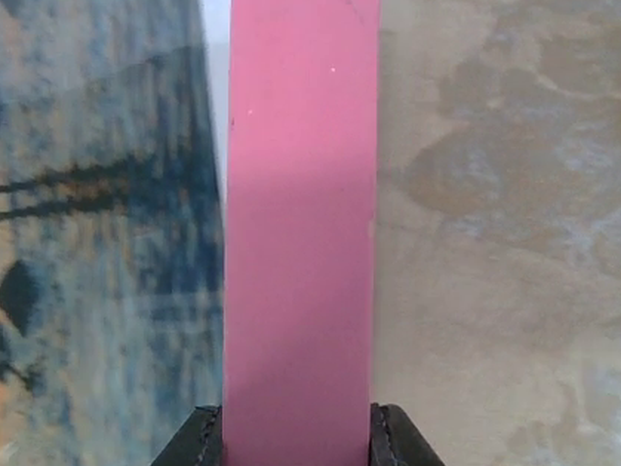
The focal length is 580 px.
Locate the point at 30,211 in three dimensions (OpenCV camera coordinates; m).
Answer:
(-0.084, -0.006, 0.171)

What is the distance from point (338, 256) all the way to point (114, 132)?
4.39 inches

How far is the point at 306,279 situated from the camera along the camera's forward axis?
0.085 meters

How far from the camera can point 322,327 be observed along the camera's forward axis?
0.276ft

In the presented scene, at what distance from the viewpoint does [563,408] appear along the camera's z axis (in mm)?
156

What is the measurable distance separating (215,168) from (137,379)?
0.064m

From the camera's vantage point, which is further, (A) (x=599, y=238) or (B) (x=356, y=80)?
(A) (x=599, y=238)

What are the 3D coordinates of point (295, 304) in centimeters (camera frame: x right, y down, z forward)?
(-0.2, 1.0, 8.4)

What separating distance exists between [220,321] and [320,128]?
0.295 feet

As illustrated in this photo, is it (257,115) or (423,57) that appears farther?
(423,57)

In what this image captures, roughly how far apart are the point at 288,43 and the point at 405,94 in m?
0.088

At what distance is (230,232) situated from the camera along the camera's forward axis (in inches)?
3.34

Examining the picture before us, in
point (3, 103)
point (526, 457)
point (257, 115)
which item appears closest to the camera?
point (257, 115)

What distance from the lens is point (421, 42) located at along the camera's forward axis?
0.170 metres

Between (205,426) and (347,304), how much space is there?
0.087ft

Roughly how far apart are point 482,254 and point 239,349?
98 mm

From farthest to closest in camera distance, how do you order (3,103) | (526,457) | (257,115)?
(3,103), (526,457), (257,115)

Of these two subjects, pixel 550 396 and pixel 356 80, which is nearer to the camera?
pixel 356 80

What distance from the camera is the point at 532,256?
6.32 inches

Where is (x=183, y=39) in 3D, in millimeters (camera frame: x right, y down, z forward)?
(-38, -58, 173)

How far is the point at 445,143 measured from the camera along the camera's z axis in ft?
0.545

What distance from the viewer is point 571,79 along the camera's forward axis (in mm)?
165

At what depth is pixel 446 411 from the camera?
0.158 metres
